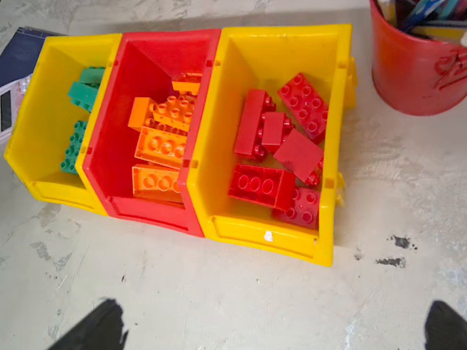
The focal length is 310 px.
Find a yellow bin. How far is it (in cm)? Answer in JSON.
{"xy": [261, 57], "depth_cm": 29.9}
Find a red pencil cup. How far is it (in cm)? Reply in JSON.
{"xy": [427, 72], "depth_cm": 22.1}
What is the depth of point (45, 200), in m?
0.371
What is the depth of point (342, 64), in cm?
24.4
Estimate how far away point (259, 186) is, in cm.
28.3
